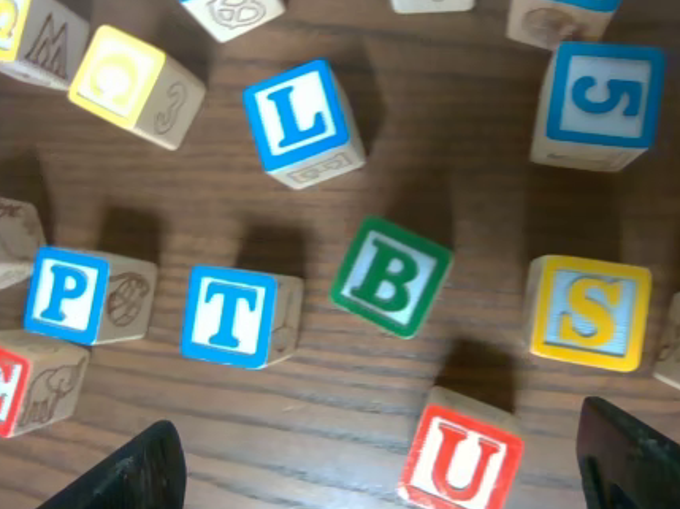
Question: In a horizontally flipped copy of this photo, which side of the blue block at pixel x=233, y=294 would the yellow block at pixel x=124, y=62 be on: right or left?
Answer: right

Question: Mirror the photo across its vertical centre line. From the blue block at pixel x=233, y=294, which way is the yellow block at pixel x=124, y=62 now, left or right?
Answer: right

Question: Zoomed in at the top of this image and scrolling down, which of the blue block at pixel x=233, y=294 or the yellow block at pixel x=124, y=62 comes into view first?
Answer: the yellow block

